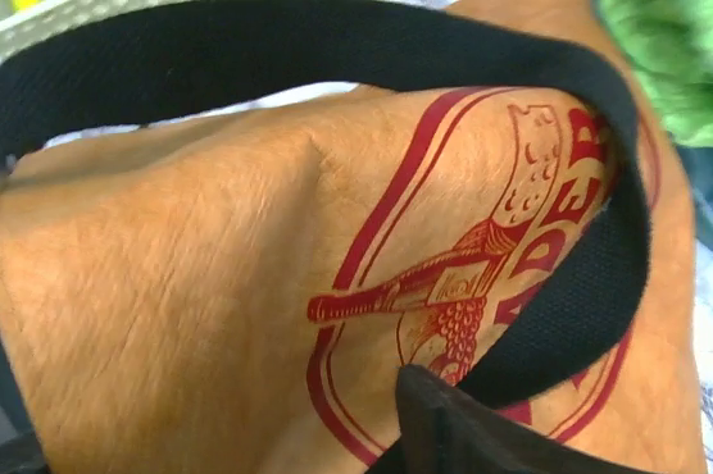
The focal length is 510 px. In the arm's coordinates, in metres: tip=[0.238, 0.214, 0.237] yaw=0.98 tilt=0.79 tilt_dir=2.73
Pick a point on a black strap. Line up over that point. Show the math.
Black strap: at (559, 320)
Spot straight below the gripper: (352, 307)
Offset right in the picture ≈ 0.081 m
Offset up in the picture ≈ 0.015 m (as if seen from straight overhead; perspective puts the point's pixel below the landing spot)
Picture right, in the arm's axes = (cos(yaw), sin(yaw)) = (cos(0.98), sin(0.98)) = (0.557, 0.830)
Picture up, in the arm's axes = (-sin(yaw), cos(yaw)) = (-0.830, 0.557)
Move = offset right × picture right + offset up × picture up = 0.081 × (0.557, 0.830) + 0.015 × (-0.830, 0.557) = (0.033, 0.076) m
Goal = tip + move = (0.238, 0.214) + (0.033, 0.076) = (0.271, 0.290) m
Distance to move = √(0.033² + 0.076²) = 0.083 m
Lined up to begin with (within 0.02 m)? 0.083 ≥ 0.02, so no
